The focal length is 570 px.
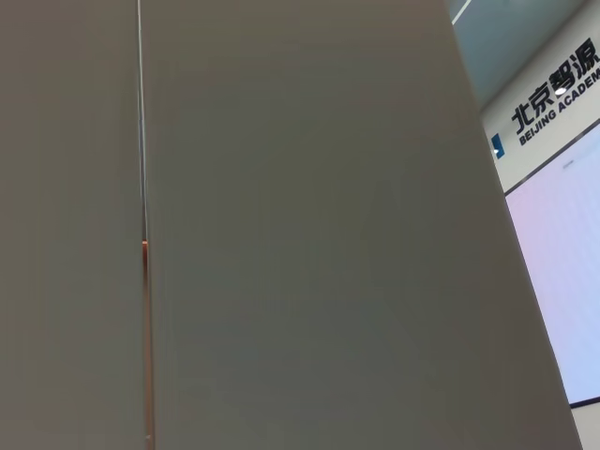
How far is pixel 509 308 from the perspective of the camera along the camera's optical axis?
57.9 centimetres

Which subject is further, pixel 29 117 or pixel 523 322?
pixel 523 322

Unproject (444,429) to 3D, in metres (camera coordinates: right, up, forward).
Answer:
(0.121, -0.178, 0.502)

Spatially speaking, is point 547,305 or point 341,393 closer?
point 341,393

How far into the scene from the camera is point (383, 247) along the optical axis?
556 millimetres

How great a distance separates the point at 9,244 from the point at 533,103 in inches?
259.24

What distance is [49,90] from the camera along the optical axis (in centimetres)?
50.6

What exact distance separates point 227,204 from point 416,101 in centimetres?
27.0

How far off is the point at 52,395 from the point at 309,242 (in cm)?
24.5

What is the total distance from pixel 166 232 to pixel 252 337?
0.380ft

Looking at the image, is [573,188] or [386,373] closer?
[386,373]

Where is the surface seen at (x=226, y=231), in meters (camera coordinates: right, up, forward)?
(-0.071, -0.004, 0.505)

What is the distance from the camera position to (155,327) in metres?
0.451

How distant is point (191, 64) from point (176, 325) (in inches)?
10.50

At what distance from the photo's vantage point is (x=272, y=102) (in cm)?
58.2

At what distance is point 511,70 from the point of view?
634.7 centimetres

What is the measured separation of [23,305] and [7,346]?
0.104ft

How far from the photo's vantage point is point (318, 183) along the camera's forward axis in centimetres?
56.0

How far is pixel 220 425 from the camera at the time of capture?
1.438 feet

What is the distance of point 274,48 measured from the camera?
2.017ft

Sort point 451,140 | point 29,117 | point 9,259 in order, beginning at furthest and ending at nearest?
point 451,140 → point 29,117 → point 9,259

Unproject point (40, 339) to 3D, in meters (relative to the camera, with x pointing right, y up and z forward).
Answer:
(-0.195, -0.083, 0.420)

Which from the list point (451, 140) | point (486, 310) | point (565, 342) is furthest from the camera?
point (565, 342)
